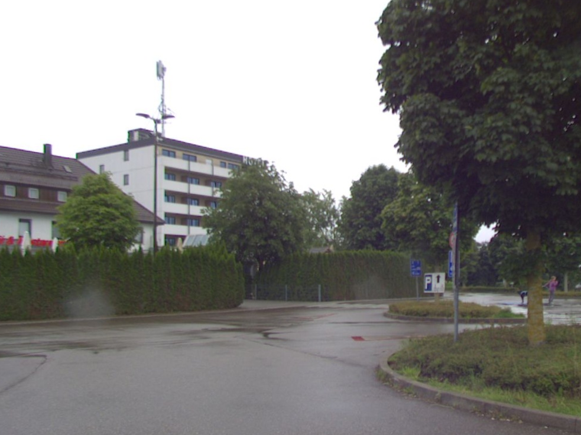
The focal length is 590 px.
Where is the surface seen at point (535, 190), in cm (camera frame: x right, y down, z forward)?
(316, -35, 733)

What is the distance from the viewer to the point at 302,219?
36.9m

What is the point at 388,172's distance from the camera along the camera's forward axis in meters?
51.4

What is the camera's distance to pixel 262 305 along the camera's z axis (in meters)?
34.8

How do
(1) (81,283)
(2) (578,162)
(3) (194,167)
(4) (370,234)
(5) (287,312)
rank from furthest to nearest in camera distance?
(3) (194,167), (4) (370,234), (5) (287,312), (1) (81,283), (2) (578,162)

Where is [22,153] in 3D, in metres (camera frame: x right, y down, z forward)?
(-23.04, -5.26, 55.28)

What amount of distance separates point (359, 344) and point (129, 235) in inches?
786

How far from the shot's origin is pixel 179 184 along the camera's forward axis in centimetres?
8226

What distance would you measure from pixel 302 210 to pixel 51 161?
2807cm

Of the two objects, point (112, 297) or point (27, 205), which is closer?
point (112, 297)

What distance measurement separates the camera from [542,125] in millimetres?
6506

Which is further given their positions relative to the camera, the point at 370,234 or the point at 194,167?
the point at 194,167

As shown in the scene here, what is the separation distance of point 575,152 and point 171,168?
7507cm

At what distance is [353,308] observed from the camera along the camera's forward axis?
36429 mm

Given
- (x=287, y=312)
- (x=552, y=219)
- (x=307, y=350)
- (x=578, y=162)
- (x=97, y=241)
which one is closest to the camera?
(x=578, y=162)

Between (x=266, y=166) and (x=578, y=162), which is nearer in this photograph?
(x=578, y=162)

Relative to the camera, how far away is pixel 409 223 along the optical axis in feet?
71.0

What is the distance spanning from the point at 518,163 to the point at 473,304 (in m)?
16.5

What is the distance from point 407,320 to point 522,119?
1430 centimetres

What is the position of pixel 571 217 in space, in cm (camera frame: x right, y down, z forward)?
(389, -1, 779)

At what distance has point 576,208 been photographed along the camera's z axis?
751 cm

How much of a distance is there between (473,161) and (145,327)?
902 inches

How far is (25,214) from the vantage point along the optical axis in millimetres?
49131
